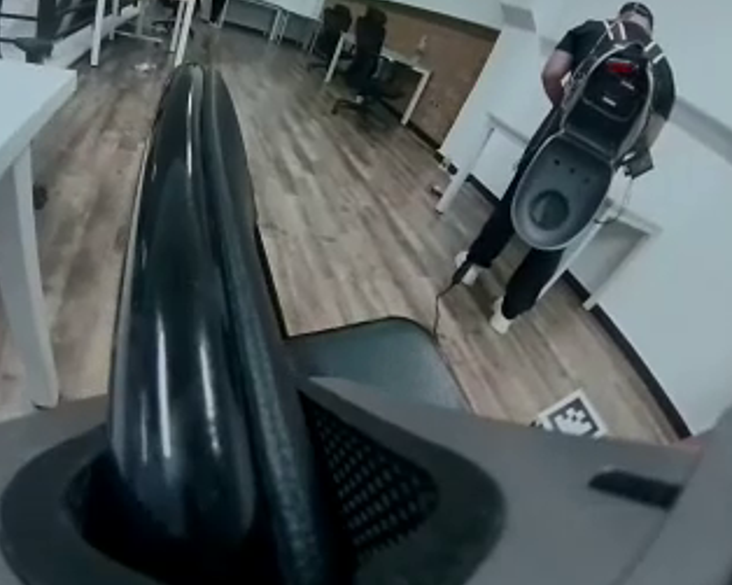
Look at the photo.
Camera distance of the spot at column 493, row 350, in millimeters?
roughly 1732 millimeters

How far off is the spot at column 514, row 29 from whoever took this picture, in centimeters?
roughly 282.0 centimeters

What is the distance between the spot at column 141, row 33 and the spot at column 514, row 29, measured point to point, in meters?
roughly 4.079 meters

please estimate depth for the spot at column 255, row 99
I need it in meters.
roughly 2.780 meters

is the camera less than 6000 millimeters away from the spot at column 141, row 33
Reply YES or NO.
YES

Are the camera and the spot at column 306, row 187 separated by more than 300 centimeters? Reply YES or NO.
NO

